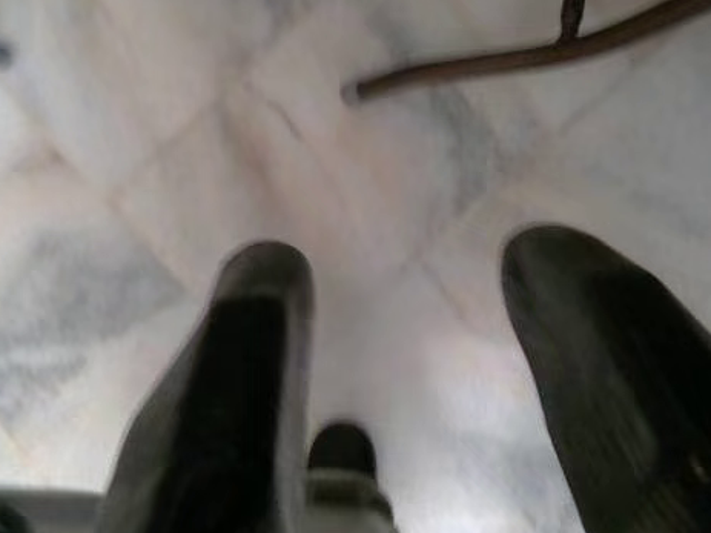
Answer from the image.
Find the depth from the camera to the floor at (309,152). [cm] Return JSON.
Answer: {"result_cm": 66.4}
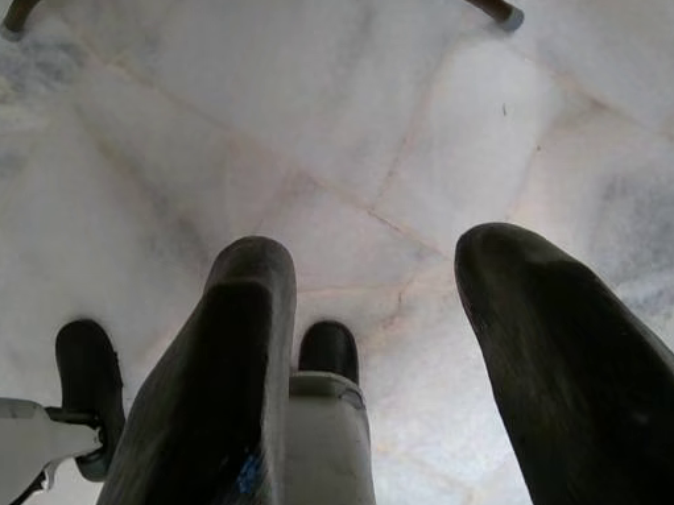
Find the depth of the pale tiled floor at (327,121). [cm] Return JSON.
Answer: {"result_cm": 65.4}
